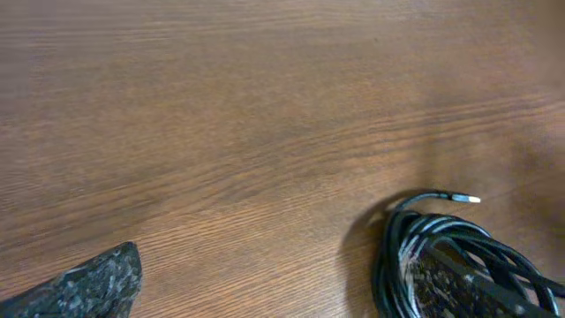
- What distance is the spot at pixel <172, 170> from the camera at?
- approx. 8.8 inches
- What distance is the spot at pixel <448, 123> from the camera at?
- approx. 12.1 inches
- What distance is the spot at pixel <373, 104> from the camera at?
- approx. 11.7 inches
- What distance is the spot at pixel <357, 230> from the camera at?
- approx. 9.3 inches
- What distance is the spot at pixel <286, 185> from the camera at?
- approx. 9.4 inches
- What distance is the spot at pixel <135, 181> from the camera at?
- approx. 8.4 inches
